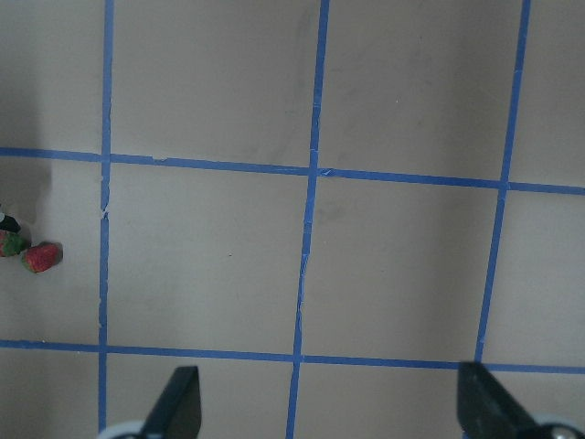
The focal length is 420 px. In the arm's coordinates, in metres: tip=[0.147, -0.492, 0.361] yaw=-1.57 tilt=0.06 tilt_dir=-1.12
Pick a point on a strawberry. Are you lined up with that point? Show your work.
Strawberry: pixel (39, 258)
Spot straight below the gripper: (291, 245)
Gap right in the image ~ -0.289 m
Gap up in the image ~ -0.004 m
Image right, in the arm's axes = (cos(yaw), sin(yaw)) = (cos(-1.57), sin(-1.57)) = (0.001, -1.000)
Image up, in the arm's axes = (-sin(yaw), cos(yaw)) = (1.000, 0.001)
Move = gap right * image right + gap up * image up = -0.289 * (0.001, -1.000) + (-0.004) * (1.000, 0.001) = (-0.004, 0.289) m
Goal = tip + move = (0.147, -0.492) + (-0.004, 0.289) = (0.143, -0.203) m
Length of the move = sqrt((-0.004)**2 + 0.289**2) = 0.289 m
Lined up (within 0.02 m)? 0.289 >= 0.02, so no
